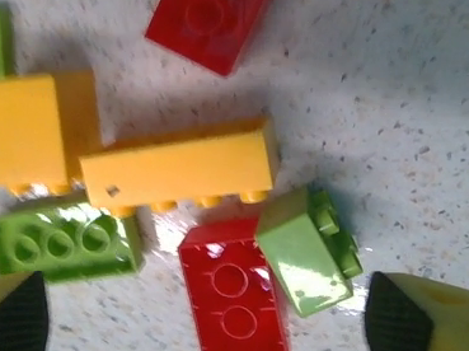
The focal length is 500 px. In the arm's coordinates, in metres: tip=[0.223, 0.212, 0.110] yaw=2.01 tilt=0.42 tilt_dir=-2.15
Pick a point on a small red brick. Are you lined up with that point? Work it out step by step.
Small red brick: at (233, 293)
Where the gripper would land: (253, 200)
Error right in the picture: about -0.008 m
Error up in the picture: about -0.037 m
Picture right, in the arm's axes = (cos(yaw), sin(yaw)) = (cos(2.01), sin(2.01)) = (-0.425, 0.905)
Picture up, in the arm's axes = (-sin(yaw), cos(yaw)) = (-0.905, -0.425)
Move = error right * picture right + error up * picture up = -0.008 * (-0.425, 0.905) + (-0.037) * (-0.905, -0.425) = (0.037, 0.008) m
New position = tip + move = (0.223, 0.212) + (0.037, 0.008) = (0.260, 0.220) m
Length of the move = sqrt(0.037^2 + 0.008^2) = 0.038 m
Lined up (within 0.02 m)? 0.038 >= 0.02, so no
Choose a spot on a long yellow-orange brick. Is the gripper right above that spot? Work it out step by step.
Long yellow-orange brick: at (178, 165)
Where the gripper would land: (253, 200)
Error right in the picture: about -0.024 m
Error up in the picture: about 0.010 m
Picture right, in the arm's axes = (cos(yaw), sin(yaw)) = (cos(2.01), sin(2.01)) = (-0.425, 0.905)
Picture up, in the arm's axes = (-sin(yaw), cos(yaw)) = (-0.905, -0.425)
Move = error right * picture right + error up * picture up = -0.024 * (-0.425, 0.905) + 0.010 * (-0.905, -0.425) = (0.001, -0.026) m
New position = tip + move = (0.223, 0.212) + (0.001, -0.026) = (0.224, 0.186) m
Length of the move = sqrt(0.001^2 + (-0.026)^2) = 0.026 m
Lined up (within 0.02 m)? 0.026 >= 0.02, so no
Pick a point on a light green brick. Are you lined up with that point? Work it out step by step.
Light green brick: at (305, 248)
Where the gripper would land: (253, 200)
Error right in the picture: about 0.016 m
Error up in the picture: about -0.015 m
Picture right, in the arm's axes = (cos(yaw), sin(yaw)) = (cos(2.01), sin(2.01)) = (-0.425, 0.905)
Picture up, in the arm's axes = (-sin(yaw), cos(yaw)) = (-0.905, -0.425)
Move = error right * picture right + error up * picture up = 0.016 * (-0.425, 0.905) + (-0.015) * (-0.905, -0.425) = (0.007, 0.021) m
New position = tip + move = (0.223, 0.212) + (0.007, 0.021) = (0.230, 0.233) m
Length of the move = sqrt(0.007^2 + 0.021^2) = 0.022 m
Lined up (within 0.02 m)? 0.022 >= 0.02, so no
